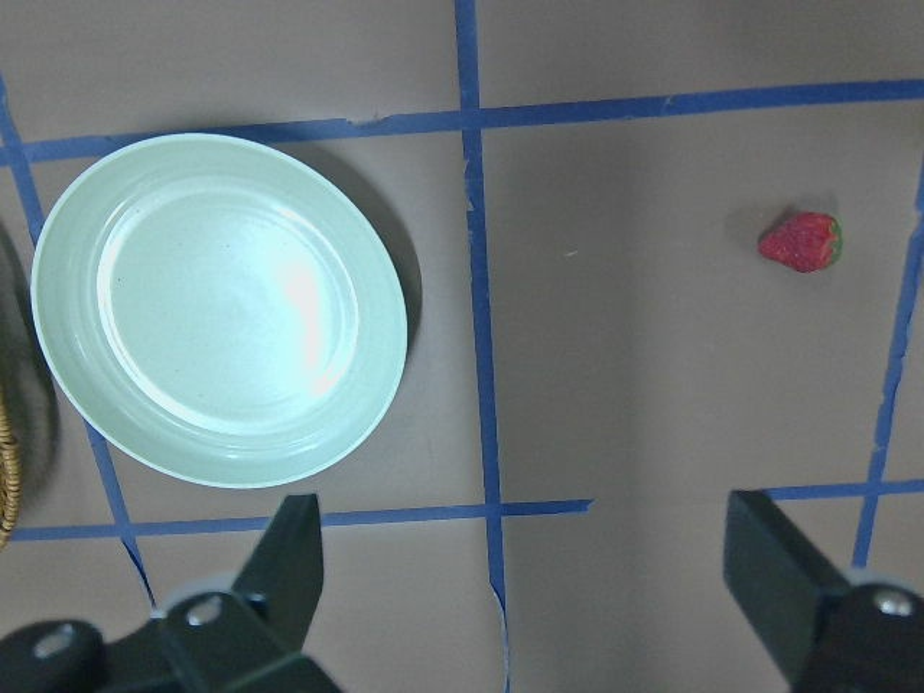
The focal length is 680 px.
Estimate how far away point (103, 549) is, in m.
0.441
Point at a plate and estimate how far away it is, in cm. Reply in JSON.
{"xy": [220, 302], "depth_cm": 37.1}
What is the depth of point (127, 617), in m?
0.462
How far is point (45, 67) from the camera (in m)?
0.334
